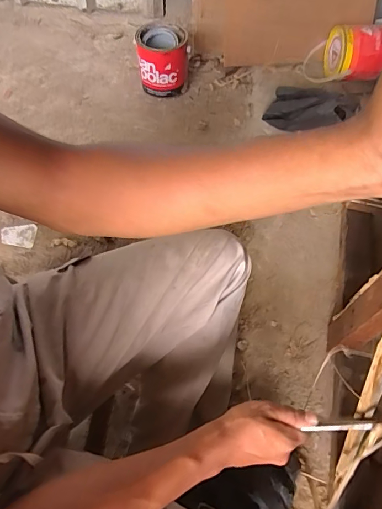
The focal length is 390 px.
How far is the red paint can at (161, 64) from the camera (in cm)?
118.1
